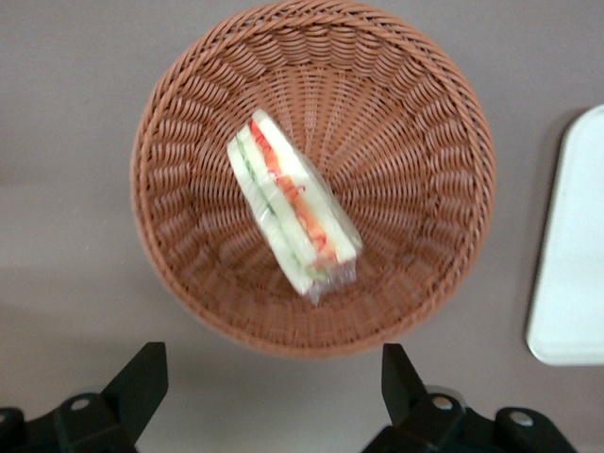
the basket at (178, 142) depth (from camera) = 30.6 centimeters.
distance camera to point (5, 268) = 37.2 centimeters.
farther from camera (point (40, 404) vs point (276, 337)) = Point (40, 404).
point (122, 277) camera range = 37.6 centimeters.
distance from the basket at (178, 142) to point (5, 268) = 24.0 centimeters.
